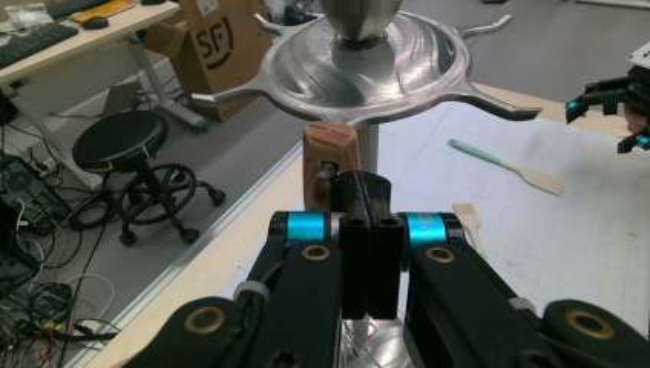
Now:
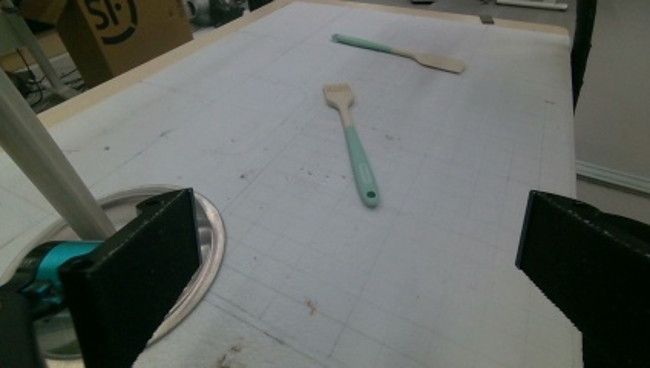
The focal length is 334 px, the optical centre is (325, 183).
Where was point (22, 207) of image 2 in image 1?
hidden
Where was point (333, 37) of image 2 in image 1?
[449, 142]
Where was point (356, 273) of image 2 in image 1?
out of view
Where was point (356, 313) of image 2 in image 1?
out of view
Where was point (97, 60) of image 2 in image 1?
[200, 82]
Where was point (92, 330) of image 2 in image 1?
on the gripper
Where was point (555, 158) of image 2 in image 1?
[634, 296]
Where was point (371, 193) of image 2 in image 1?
hidden
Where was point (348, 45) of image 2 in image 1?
[463, 151]
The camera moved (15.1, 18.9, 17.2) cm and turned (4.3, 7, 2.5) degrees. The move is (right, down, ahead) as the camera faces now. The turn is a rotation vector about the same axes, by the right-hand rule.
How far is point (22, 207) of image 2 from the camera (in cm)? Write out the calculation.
Same point in image 1: hidden, so can't triangulate
Estimated depth ≈ 27.4 cm
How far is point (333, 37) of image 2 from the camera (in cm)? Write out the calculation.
Same point in image 1: (449, 142)
Lens distortion: small
Corrected for the turn = (449, 142) rotated by (-4.3, -7, -2.5) degrees = (402, 164)
Shift in y = 164 - 37 = 127 px
Pixels from centre = 164 - 183 = -19 px
Depth = (focal length * move down - pixels from centre * move ahead) / shift = (334 * 18.9 - (-19) * 17.2) / 127 = (6312.6 - (-326.8)) / 127 = 6639.4 / 127 = 52.3 cm
